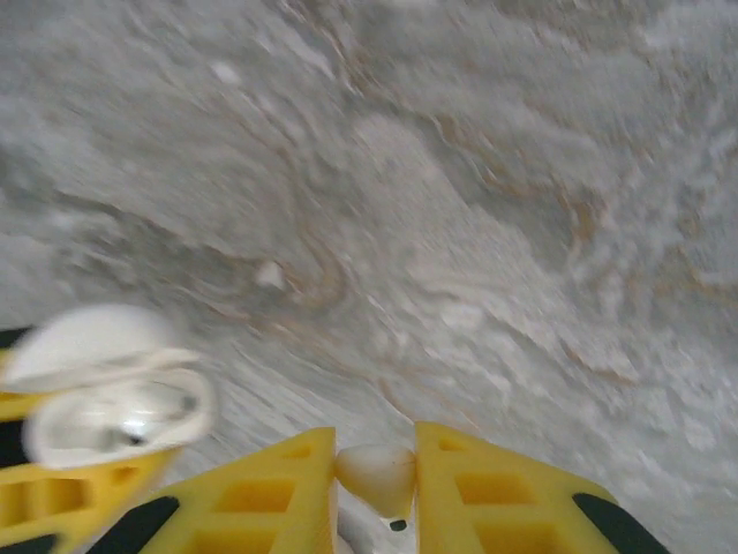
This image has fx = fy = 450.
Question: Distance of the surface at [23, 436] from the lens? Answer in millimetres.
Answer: 130mm.

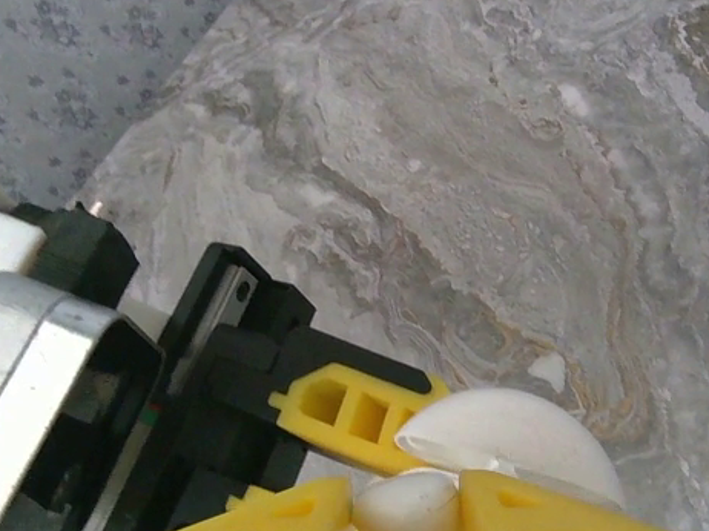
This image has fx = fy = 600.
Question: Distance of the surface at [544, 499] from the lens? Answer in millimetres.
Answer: 77mm.

